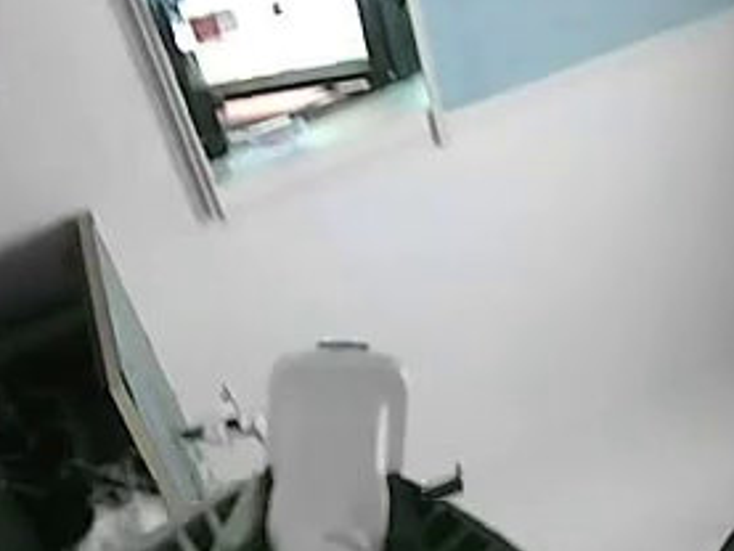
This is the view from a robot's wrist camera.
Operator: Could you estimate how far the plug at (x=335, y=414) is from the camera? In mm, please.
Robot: 126mm
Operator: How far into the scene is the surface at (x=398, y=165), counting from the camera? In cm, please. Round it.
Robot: 240cm
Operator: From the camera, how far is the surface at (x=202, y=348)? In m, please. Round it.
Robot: 2.56m
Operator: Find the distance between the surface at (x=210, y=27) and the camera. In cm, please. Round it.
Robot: 221cm
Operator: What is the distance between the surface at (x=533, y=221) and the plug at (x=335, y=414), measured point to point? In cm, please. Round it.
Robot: 247cm
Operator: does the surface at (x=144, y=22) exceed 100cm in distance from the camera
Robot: Yes
